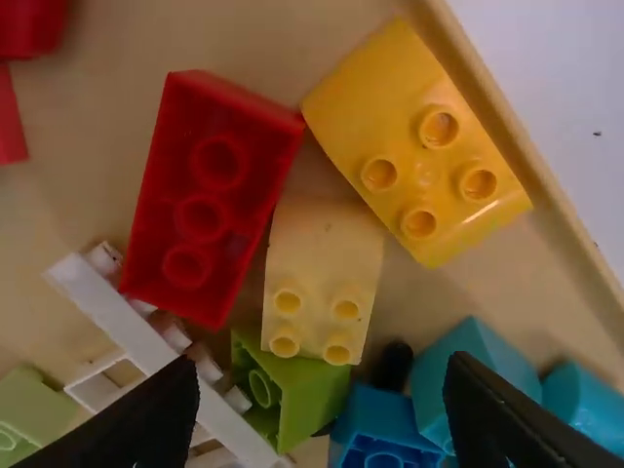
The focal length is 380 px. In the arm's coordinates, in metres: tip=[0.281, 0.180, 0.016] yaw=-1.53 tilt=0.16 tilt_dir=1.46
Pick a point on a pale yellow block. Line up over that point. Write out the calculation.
Pale yellow block: pixel (323, 245)
Where the gripper would land: (333, 322)
Gap right in the image ≈ -0.004 m
Gap up in the image ≈ 0.024 m
Image right, in the arm's axes = (cos(yaw), sin(yaw)) = (cos(-1.53), sin(-1.53)) = (0.041, -0.999)
Image up, in the arm's axes = (-sin(yaw), cos(yaw)) = (0.999, 0.041)
Move = gap right × image right + gap up × image up = -0.004 × (0.041, -0.999) + 0.024 × (0.999, 0.041) = (0.024, 0.005) m
New position = tip + move = (0.281, 0.180) + (0.024, 0.005) = (0.305, 0.185) m
Length of the move = √(0.024² + 0.005²) = 0.025 m
Lined up to begin with (within 0.02 m)? 0.025 ≥ 0.02, so no
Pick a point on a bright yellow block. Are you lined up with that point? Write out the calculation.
Bright yellow block: pixel (400, 107)
Where the gripper would land: (333, 322)
Gap right in the image ≈ 0.015 m
Gap up in the image ≈ 0.061 m
Image right, in the arm's axes = (cos(yaw), sin(yaw)) = (cos(-1.53), sin(-1.53)) = (0.041, -0.999)
Image up, in the arm's axes = (-sin(yaw), cos(yaw)) = (0.999, 0.041)
Move = gap right × image right + gap up × image up = 0.015 × (0.041, -0.999) + 0.061 × (0.999, 0.041) = (0.062, -0.012) m
New position = tip + move = (0.281, 0.180) + (0.062, -0.012) = (0.343, 0.168) m
Length of the move = √(0.062² + (-0.012)²) = 0.063 m
Lined up (within 0.02 m)? 0.063 ≥ 0.02, so no
